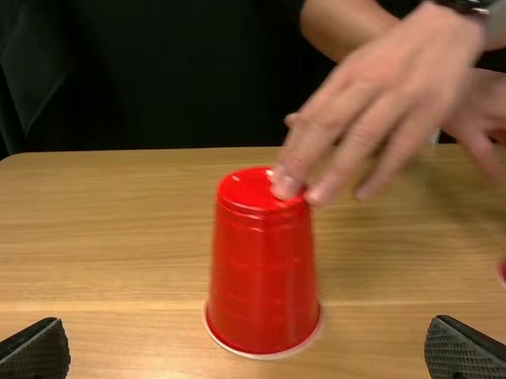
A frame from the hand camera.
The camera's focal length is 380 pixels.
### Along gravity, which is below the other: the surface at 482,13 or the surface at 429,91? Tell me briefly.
Of the surface at 482,13 and the surface at 429,91, the surface at 429,91 is lower.

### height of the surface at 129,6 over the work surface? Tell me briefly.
Relative to the work surface, the height of the surface at 129,6 is 20.7 centimeters.

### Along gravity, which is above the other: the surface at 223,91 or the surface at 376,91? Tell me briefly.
The one that's higher is the surface at 376,91.

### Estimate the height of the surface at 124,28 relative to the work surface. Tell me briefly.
Relative to the work surface, the height of the surface at 124,28 is 17.7 centimeters.

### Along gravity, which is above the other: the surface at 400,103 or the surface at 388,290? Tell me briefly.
Of the surface at 400,103 and the surface at 388,290, the surface at 400,103 is higher.

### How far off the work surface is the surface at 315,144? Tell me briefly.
Relative to the work surface, the height of the surface at 315,144 is 14.2 centimeters.

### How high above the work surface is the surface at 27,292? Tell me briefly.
Relative to the work surface, the height of the surface at 27,292 is 0.0 centimeters.

